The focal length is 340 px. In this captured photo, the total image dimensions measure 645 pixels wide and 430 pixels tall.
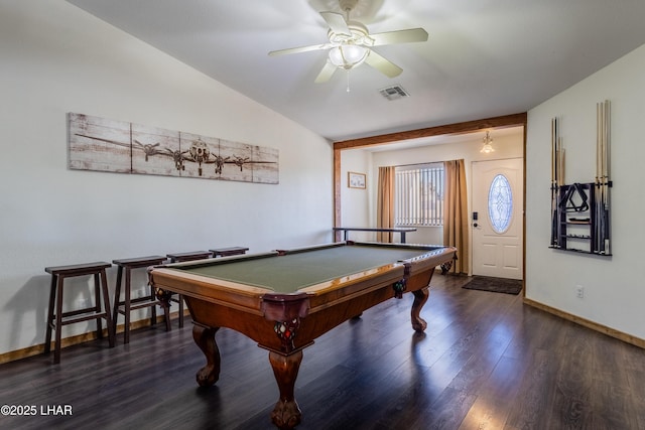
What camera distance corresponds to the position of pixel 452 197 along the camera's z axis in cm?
594

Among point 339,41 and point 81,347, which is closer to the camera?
point 339,41

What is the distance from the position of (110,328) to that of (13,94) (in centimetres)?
202

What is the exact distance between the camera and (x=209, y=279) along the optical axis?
5.90 feet

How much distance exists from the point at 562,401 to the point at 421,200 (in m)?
4.72

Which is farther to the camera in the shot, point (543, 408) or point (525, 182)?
point (525, 182)

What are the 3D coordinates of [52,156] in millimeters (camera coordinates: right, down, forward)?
(-2263, -491, 2816)

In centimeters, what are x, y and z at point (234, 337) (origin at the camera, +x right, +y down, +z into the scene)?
(-80, 111, 303)

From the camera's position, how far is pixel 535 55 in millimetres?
2838

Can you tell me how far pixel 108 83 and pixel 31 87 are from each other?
1.90ft

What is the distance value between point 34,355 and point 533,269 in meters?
5.02

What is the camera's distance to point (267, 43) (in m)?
3.12

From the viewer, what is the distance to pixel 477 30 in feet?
8.52

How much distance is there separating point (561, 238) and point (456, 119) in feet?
6.25

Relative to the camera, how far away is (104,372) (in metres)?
2.39

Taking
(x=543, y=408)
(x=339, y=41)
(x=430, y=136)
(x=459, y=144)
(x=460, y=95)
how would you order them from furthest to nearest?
(x=459, y=144) → (x=430, y=136) → (x=460, y=95) → (x=339, y=41) → (x=543, y=408)

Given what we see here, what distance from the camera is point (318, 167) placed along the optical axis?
5.51 meters

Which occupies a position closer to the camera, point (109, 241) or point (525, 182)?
point (109, 241)

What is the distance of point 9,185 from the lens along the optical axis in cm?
260

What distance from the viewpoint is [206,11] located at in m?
2.75

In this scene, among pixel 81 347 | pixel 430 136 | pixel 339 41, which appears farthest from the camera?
pixel 430 136

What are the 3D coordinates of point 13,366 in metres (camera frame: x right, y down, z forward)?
(-2.32, 1.13, 2.52)

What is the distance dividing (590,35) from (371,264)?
2.38 m
